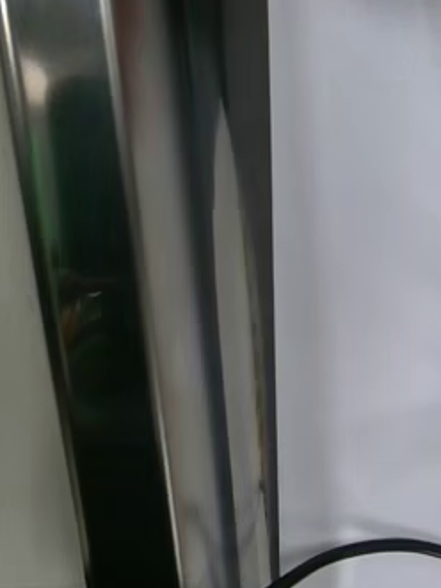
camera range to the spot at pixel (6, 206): 9.7 centimetres
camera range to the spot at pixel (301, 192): 9.7 centimetres
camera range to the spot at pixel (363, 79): 9.4 centimetres
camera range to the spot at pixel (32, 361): 10.3 centimetres
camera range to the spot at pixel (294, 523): 10.9 centimetres
